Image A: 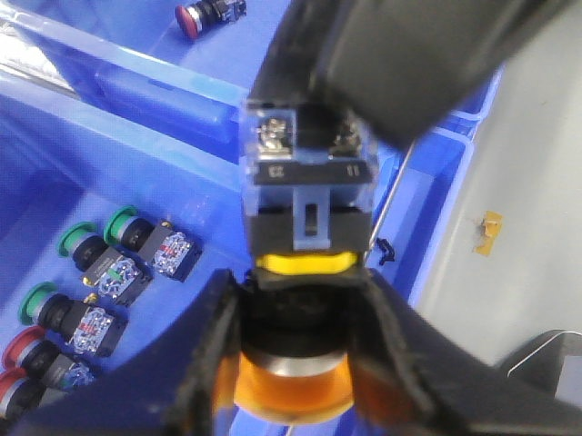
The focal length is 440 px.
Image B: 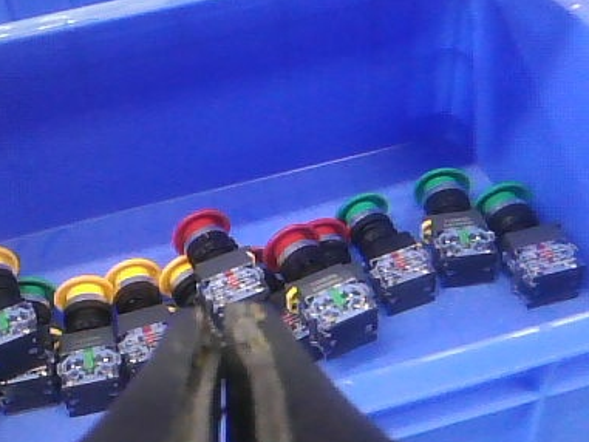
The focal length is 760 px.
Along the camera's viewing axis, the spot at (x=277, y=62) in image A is 0.126m out.
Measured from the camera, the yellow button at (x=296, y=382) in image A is 0.115m away.
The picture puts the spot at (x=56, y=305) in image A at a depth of 0.362m.
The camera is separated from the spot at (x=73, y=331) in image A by 0.353m.
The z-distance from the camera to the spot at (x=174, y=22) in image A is 0.526m.
